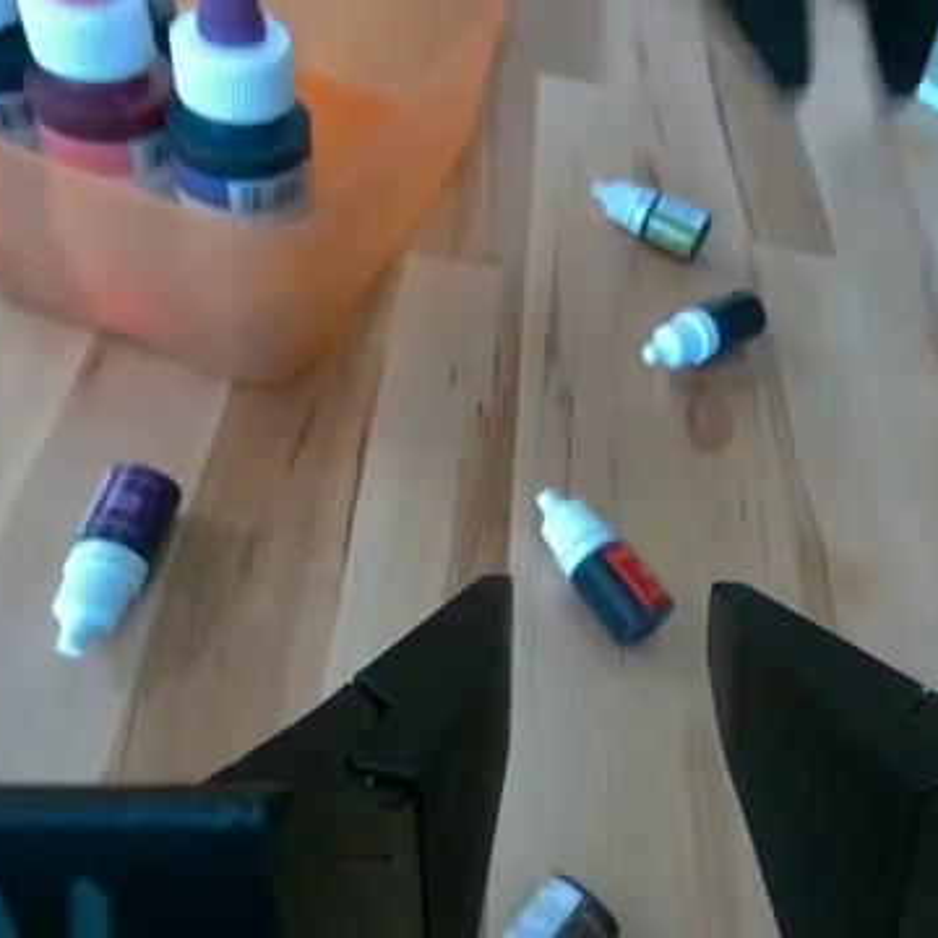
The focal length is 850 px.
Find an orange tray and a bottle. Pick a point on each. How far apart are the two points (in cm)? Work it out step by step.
Orange tray: at (227, 295), depth ≈ 22.5 cm
Bottle: at (241, 126), depth ≈ 19.8 cm
Offset in the image plane ≈ 3.7 cm
Depth offset = 22.5 − 19.8 = 2.7 cm
Straight-line distance = √(offset in the image plane² + depth offset²) = √(3.7² + 2.7²) = 4.6 cm
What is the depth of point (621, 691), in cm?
22.4
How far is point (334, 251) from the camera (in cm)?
24.0
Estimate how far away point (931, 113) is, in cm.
45.5
